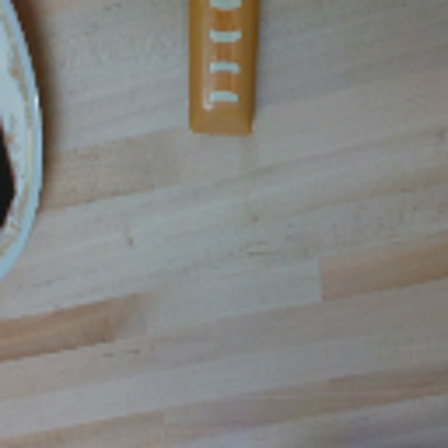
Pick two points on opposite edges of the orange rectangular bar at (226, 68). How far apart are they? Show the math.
True span ≈ 4.3 cm
Endpoints: (190, 68), (253, 68)
Span in the image = 253 − 190 = 63 px
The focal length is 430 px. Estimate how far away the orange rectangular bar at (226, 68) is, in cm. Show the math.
Distance = focal length × true span ÷ span in the image = 430 × 4.3 ÷ 63 = 29.3 cm
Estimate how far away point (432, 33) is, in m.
0.32
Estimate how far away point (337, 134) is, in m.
0.34
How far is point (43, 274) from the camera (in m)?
0.36
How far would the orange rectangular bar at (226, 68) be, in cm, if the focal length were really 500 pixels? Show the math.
Distance = focal length × true span ÷ span in the image = 500 × 4.3 ÷ 63 = 34.1 cm
